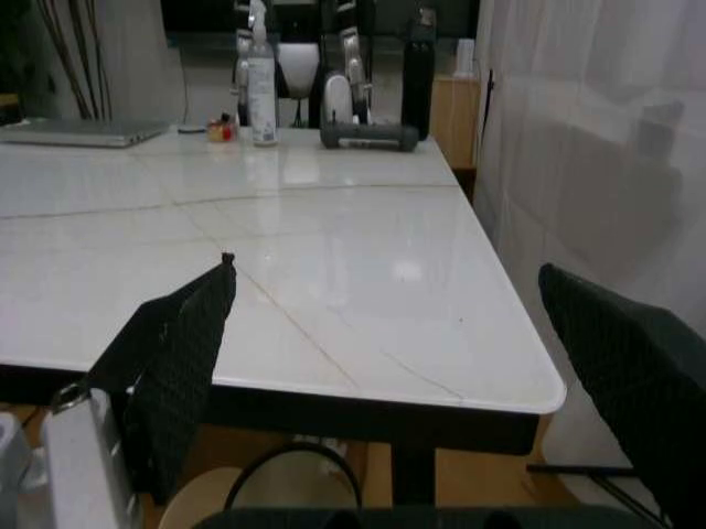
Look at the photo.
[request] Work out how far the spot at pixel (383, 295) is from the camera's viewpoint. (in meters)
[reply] 0.334 meters
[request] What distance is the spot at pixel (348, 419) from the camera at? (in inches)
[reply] 10.1 inches
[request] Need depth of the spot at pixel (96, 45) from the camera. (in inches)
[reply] 88.9 inches
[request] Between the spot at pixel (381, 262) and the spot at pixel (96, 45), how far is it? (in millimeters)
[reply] 2709 millimeters
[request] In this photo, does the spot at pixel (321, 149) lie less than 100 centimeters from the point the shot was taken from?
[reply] Yes
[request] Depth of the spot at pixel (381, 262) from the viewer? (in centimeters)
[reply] 38.5 centimeters
